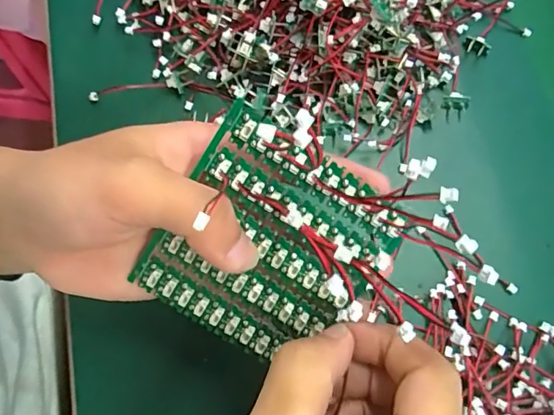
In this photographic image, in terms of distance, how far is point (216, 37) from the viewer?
297 millimetres

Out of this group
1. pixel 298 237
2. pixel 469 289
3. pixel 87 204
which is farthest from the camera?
pixel 469 289

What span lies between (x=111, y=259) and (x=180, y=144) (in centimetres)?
5.5

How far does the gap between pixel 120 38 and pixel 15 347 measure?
0.810 ft

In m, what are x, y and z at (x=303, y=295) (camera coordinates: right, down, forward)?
(0.011, 0.036, 0.203)

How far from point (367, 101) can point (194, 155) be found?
0.139 m

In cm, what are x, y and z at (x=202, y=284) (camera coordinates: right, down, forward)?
(-3.1, 3.2, 20.6)

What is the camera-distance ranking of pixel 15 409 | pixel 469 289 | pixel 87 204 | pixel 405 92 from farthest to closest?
pixel 15 409 → pixel 405 92 → pixel 469 289 → pixel 87 204

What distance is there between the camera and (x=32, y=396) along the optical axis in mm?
355

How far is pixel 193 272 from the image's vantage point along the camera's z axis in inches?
8.04

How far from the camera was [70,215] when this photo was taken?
171mm

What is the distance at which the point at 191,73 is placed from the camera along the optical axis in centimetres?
29.9

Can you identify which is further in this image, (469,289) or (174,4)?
(174,4)

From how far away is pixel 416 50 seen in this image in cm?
29.5

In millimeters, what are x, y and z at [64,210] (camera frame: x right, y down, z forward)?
(-73, 1, 171)

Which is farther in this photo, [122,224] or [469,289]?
[469,289]

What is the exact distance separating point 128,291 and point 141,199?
0.194ft

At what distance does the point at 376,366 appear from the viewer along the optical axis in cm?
18.1

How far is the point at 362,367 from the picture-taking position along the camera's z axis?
0.184 meters

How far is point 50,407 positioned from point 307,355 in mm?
274

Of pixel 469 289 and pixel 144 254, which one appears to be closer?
pixel 144 254

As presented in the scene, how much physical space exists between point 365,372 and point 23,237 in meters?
0.143

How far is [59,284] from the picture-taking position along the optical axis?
0.686 ft
